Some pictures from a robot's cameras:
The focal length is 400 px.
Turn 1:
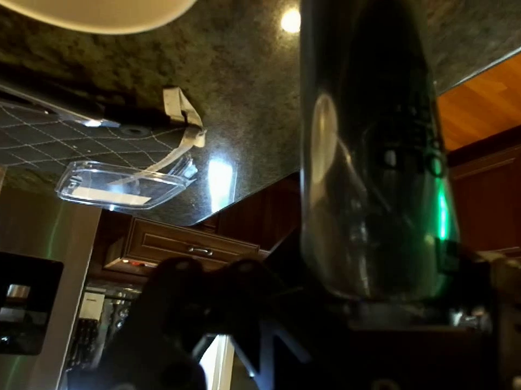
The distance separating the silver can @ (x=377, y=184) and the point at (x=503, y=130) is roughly 2.050 m.
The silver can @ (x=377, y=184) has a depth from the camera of 0.111 m.
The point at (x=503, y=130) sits 1.810 m from the camera.
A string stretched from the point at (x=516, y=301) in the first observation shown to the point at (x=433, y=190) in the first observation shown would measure 0.035 m.
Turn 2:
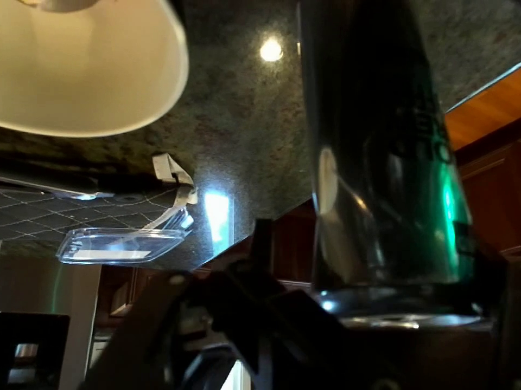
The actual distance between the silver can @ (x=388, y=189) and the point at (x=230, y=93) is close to 0.163 m.
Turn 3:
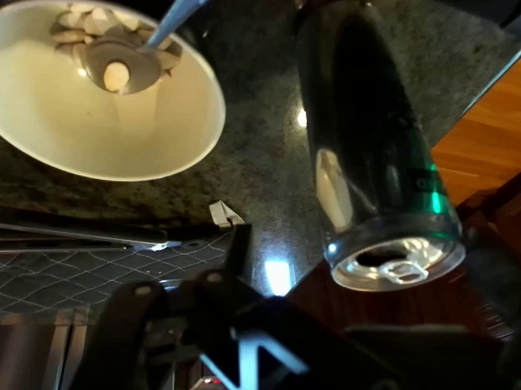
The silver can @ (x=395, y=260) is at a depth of 0.151 m.
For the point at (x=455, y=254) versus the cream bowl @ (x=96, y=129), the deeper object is the cream bowl @ (x=96, y=129).
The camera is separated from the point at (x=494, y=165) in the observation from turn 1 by 1.798 m.
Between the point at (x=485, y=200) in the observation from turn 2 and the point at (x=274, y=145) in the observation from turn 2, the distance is 1.795 m.
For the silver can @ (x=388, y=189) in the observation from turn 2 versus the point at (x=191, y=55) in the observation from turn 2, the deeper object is the point at (x=191, y=55) in the observation from turn 2.
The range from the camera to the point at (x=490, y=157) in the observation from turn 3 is 1.766 m.
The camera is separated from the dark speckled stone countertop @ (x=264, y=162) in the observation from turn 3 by 0.343 m.
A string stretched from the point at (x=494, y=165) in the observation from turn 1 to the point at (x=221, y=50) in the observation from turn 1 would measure 1.891 m.
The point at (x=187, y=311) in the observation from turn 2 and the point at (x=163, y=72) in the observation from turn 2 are 0.099 m apart.
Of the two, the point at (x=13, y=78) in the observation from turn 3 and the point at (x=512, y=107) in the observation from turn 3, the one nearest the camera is the point at (x=13, y=78) in the observation from turn 3.
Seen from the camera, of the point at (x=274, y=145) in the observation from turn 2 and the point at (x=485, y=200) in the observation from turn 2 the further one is the point at (x=485, y=200) in the observation from turn 2.
